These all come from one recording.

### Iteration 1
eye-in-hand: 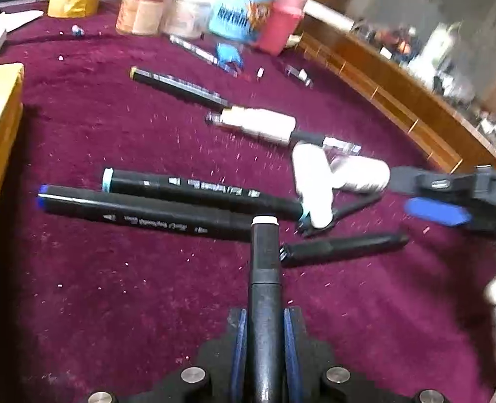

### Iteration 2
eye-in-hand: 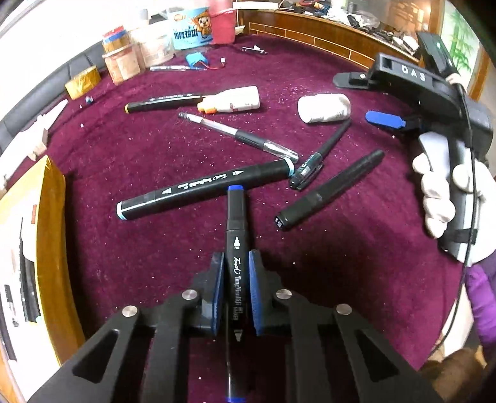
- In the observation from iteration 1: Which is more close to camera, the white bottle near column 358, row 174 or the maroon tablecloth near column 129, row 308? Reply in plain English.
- the maroon tablecloth
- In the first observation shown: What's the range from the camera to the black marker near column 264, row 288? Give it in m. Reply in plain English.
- About 0.113 metres.
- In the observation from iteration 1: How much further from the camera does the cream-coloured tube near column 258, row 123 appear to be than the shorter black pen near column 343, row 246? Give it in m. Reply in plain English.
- The cream-coloured tube near column 258, row 123 sits 0.071 metres further back.
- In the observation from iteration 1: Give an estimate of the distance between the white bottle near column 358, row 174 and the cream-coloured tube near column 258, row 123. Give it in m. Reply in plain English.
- Looks like 0.108 metres.
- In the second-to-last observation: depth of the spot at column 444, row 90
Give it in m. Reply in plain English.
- Around 0.868 metres.
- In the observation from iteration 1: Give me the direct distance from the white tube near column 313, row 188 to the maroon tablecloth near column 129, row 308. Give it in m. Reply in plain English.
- Approximately 0.166 metres.
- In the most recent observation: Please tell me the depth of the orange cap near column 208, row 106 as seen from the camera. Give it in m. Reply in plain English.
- Approximately 0.206 metres.
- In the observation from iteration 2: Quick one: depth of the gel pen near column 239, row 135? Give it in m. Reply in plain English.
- The gel pen near column 239, row 135 sits about 0.187 metres away.
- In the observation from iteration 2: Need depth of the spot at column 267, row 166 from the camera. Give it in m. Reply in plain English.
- The camera is 0.158 metres from the spot at column 267, row 166.
